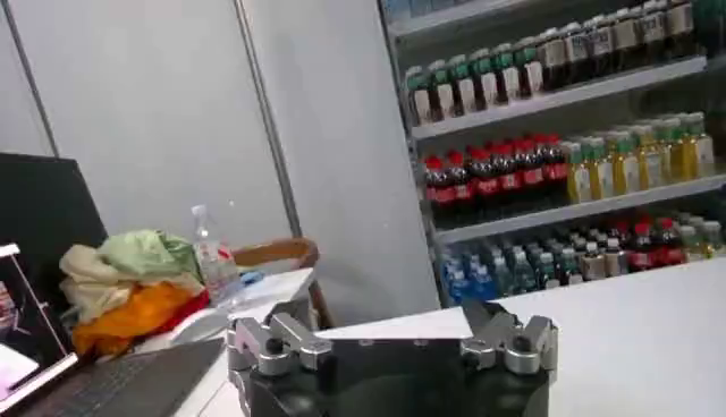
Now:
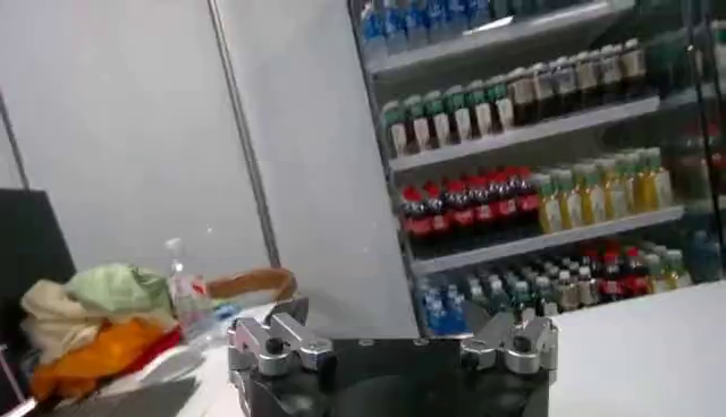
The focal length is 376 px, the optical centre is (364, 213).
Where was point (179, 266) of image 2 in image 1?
[205, 233]
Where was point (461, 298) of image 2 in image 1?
[483, 269]
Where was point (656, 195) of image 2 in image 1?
[696, 163]
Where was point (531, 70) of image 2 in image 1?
[564, 31]
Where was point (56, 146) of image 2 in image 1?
[82, 118]
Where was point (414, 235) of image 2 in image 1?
[437, 204]
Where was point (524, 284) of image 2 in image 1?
[549, 256]
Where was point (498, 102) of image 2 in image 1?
[527, 65]
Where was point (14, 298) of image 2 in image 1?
[53, 260]
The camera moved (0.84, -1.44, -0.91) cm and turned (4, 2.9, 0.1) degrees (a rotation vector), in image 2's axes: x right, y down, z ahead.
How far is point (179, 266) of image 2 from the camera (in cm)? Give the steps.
Match in image 1: (205, 233)
Lens distortion: small
With the camera's turn undone = (205, 233) rotated by (-4, -2.9, -0.1) degrees = (181, 261)
Disparity in y = 261 - 266 = -5 px, too small to triangulate
Estimated depth ~ 73.8 cm
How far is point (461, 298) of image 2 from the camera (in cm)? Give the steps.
Match in image 1: (483, 269)
Lens distortion: small
With the camera's turn undone = (483, 269) rotated by (-4, -2.9, -0.1) degrees = (464, 295)
Disparity in x = 464 - 461 = 3 px, too small to triangulate
Estimated depth ~ 128.0 cm
